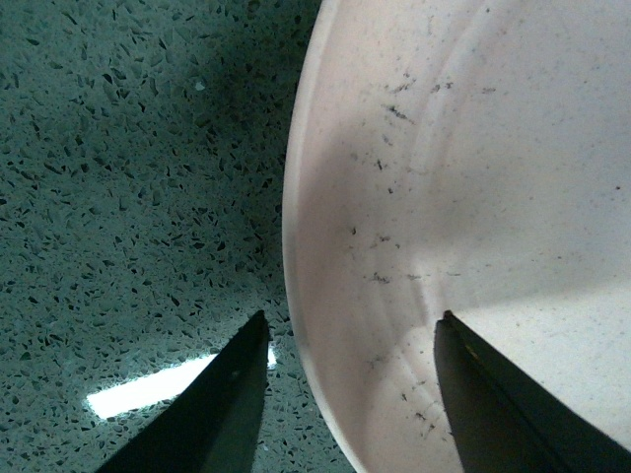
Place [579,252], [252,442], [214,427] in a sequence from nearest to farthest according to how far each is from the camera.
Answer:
[214,427] → [252,442] → [579,252]

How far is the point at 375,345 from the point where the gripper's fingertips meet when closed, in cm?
1.1

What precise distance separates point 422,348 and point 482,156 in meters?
0.06

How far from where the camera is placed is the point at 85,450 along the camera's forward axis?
0.396 ft

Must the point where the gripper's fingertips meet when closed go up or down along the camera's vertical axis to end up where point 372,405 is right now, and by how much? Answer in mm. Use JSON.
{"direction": "down", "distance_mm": 21}

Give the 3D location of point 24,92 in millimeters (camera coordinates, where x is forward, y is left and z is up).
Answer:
(93, 70, 36)

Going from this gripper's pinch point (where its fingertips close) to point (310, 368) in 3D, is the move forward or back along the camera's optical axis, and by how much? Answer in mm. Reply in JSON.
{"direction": "back", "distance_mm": 19}

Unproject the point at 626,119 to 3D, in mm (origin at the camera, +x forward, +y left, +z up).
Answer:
(98, -79, 31)

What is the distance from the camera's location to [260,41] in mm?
92

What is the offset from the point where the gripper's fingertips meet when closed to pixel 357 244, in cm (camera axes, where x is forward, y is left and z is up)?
(0.1, -0.2, 2.1)

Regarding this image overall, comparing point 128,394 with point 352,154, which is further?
point 128,394

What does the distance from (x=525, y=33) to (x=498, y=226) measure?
47 millimetres

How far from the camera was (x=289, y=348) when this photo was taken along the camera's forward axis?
0.11 meters

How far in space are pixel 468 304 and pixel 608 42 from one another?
72 mm

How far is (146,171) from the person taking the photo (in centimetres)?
9.9

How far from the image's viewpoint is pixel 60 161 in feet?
0.32

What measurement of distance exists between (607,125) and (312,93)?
0.266ft

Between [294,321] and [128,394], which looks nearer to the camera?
[294,321]

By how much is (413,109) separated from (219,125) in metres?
0.05

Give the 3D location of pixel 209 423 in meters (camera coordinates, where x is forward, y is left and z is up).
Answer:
(0.063, 0.017, -0.029)

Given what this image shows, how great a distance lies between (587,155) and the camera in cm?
10.0

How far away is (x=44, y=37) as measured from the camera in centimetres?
9.0

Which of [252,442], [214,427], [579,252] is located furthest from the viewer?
[579,252]

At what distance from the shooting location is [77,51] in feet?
0.30

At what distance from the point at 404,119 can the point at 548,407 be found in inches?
2.65

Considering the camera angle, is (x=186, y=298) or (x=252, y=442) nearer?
(x=252, y=442)

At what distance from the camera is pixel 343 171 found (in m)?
0.09
